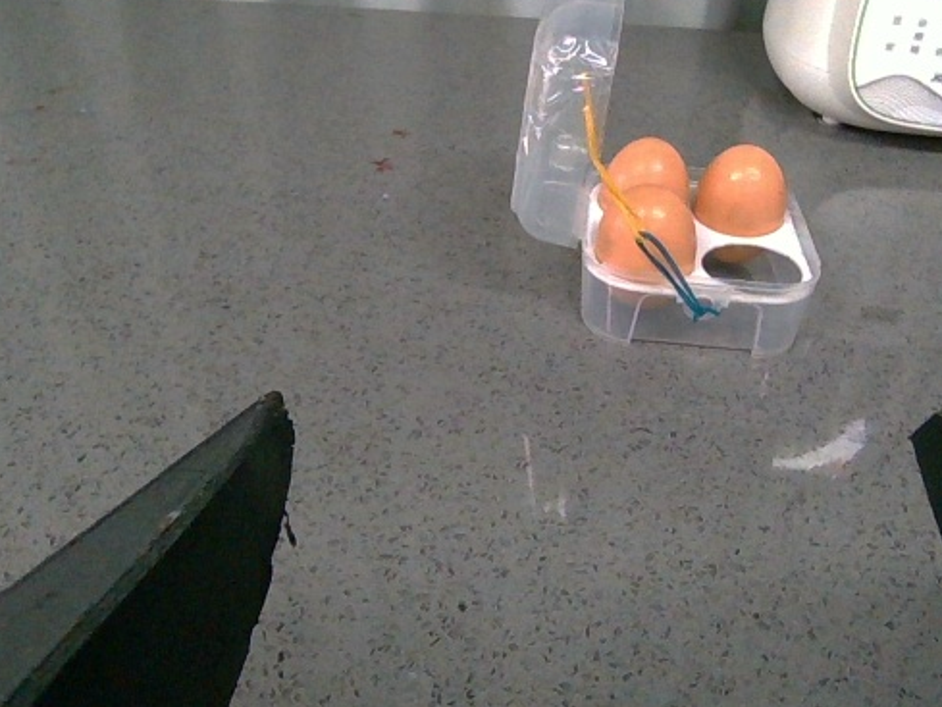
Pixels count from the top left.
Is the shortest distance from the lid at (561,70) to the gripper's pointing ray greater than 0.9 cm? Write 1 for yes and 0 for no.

1

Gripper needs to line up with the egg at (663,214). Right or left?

right

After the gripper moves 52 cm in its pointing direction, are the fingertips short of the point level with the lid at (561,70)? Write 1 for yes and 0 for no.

0

